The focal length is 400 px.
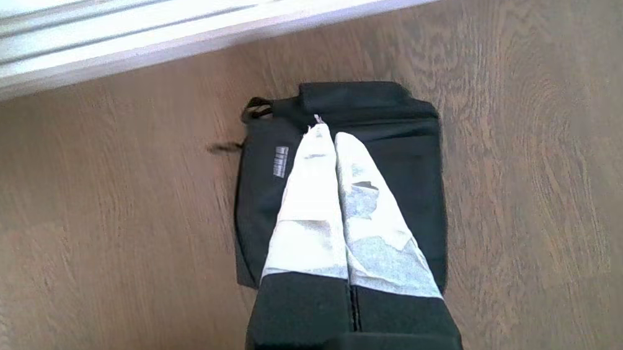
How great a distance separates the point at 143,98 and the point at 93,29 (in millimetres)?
164

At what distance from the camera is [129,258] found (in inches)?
27.71

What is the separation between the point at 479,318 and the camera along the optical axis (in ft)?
2.476

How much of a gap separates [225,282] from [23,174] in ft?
1.356

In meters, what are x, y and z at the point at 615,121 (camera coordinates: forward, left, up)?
(0.813, -0.610, 0.108)

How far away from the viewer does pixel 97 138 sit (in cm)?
70.9

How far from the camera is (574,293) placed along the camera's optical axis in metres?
0.769

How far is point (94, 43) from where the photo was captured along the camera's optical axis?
0.594m

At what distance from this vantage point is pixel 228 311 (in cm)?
71.1

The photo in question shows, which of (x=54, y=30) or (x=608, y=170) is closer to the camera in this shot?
(x=54, y=30)

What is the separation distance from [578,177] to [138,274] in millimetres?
858

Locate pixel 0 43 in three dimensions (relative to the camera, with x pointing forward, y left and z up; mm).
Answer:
(568, 468, 199)

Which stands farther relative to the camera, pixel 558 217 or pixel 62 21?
pixel 558 217

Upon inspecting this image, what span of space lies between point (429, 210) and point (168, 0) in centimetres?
54.7

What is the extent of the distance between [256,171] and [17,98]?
47.0 cm

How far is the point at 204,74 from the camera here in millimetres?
739

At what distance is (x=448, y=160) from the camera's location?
0.779 metres

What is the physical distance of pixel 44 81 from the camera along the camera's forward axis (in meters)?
0.637

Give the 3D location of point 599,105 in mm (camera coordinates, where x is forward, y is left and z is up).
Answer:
(812, -578, 140)

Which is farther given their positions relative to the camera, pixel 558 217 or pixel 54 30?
pixel 558 217

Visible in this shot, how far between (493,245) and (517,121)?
25.0 centimetres
